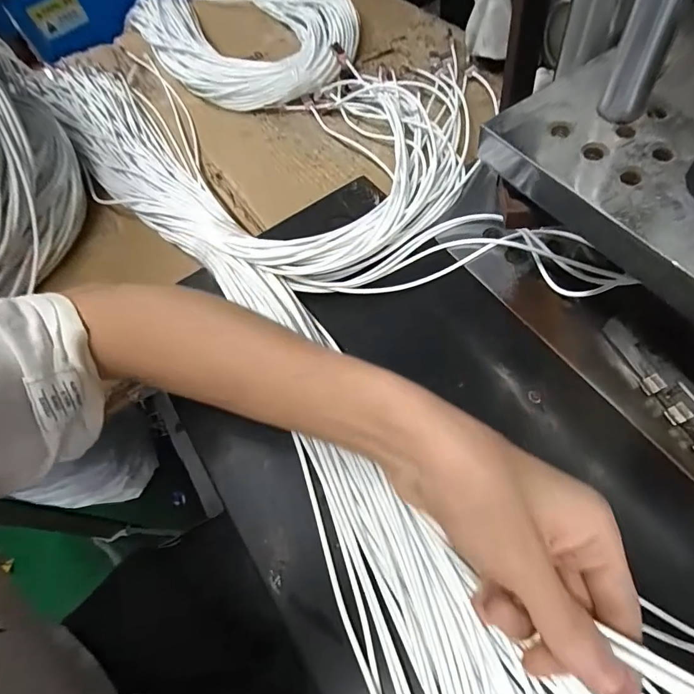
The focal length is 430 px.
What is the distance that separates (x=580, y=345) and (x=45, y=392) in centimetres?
34.9

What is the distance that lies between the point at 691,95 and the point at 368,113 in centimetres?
37.4

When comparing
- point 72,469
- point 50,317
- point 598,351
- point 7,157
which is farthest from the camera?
point 72,469

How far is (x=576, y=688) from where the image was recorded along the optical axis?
0.200 meters

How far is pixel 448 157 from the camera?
16.74 inches

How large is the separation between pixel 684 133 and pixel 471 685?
323mm

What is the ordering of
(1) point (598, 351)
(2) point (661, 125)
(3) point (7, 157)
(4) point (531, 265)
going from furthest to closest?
(3) point (7, 157) → (4) point (531, 265) → (1) point (598, 351) → (2) point (661, 125)

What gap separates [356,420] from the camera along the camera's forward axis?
21.2 cm

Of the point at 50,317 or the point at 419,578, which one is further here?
the point at 50,317

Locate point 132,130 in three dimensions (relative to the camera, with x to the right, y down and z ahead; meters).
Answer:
(-0.266, -0.271, 0.589)

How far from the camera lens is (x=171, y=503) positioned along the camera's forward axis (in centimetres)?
124.5

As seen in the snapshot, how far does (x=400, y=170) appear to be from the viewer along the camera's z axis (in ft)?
1.344

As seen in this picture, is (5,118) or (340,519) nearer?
(340,519)

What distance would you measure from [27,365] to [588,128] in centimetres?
33.9

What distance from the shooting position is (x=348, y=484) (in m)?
0.276

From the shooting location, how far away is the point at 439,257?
0.368 m

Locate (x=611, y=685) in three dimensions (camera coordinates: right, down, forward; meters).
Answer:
(0.105, 0.134, 0.150)

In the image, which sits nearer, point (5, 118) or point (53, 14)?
point (5, 118)

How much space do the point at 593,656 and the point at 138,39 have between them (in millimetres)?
937

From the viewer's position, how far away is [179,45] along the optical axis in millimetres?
633

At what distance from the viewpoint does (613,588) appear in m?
0.172

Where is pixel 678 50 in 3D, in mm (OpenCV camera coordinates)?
(204, -180, 255)

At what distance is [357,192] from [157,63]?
470 millimetres
